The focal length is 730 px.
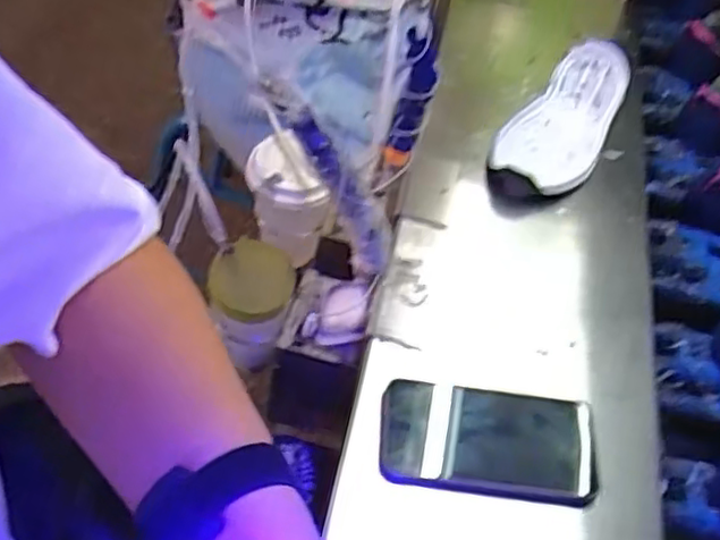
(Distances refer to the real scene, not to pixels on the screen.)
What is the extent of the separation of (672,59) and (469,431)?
0.679 meters

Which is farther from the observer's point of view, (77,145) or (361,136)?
(361,136)

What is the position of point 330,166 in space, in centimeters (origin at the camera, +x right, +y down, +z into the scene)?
(-2.3, -8.0, 56.0)

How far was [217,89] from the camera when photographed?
38.34 inches

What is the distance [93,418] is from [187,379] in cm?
4.7

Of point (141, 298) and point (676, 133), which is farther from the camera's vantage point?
point (676, 133)

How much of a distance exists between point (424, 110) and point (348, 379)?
25.7cm

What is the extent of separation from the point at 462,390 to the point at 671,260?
0.341m

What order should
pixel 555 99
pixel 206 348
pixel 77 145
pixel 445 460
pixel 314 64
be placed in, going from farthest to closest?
1. pixel 314 64
2. pixel 555 99
3. pixel 445 460
4. pixel 206 348
5. pixel 77 145

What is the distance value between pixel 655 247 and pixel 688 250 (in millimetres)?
40

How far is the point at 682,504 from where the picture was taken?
59.8 cm

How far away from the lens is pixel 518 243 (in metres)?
0.691

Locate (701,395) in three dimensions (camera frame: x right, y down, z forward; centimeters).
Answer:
(31.6, 11.6, 67.1)

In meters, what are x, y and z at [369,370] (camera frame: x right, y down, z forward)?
(0.007, 0.080, 0.581)

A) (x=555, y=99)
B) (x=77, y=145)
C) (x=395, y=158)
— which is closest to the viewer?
(x=77, y=145)

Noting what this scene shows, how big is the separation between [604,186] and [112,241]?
57.8 centimetres

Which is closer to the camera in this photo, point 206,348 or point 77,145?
point 77,145

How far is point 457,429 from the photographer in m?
0.550

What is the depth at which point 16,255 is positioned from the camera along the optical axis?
0.948 ft

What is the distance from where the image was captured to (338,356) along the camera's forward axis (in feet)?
2.104

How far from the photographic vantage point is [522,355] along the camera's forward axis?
606mm

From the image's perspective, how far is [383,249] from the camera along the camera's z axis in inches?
24.73

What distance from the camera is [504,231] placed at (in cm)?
70.2
